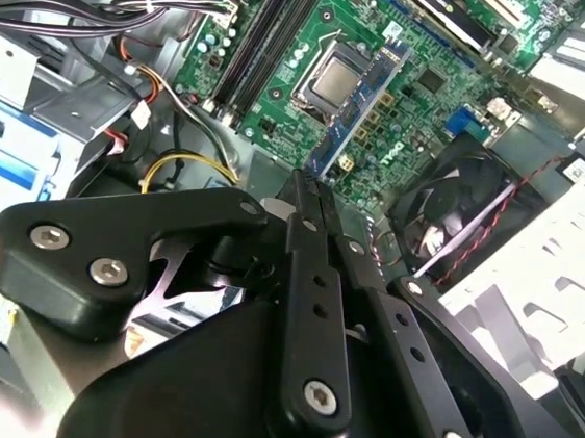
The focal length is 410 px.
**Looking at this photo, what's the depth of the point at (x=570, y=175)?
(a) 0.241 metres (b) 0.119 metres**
a

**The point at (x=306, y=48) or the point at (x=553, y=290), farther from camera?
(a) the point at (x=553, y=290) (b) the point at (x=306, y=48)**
a

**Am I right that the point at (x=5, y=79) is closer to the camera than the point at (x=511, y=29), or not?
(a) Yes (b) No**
a

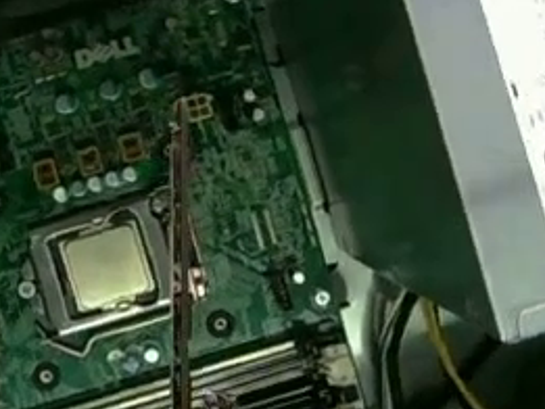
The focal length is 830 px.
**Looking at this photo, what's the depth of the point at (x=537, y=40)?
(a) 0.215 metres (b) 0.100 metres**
a

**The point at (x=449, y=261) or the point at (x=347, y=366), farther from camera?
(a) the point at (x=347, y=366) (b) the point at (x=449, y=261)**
a

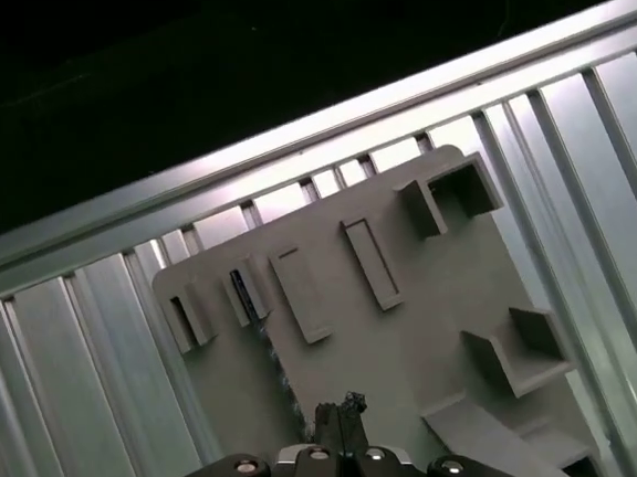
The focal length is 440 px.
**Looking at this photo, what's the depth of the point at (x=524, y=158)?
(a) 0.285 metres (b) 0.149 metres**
a

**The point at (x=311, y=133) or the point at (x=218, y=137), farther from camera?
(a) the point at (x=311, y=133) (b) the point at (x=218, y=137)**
b

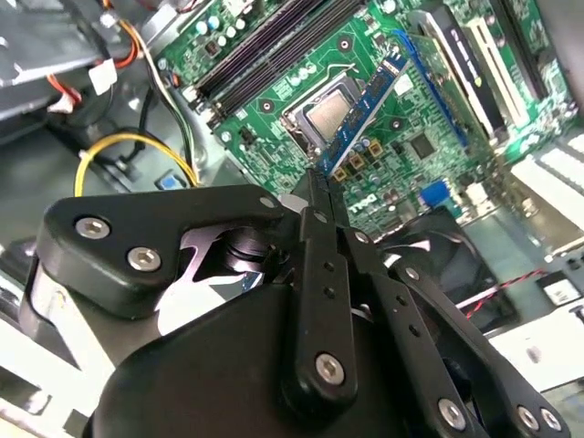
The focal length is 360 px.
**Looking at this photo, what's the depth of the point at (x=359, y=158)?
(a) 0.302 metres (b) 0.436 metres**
a

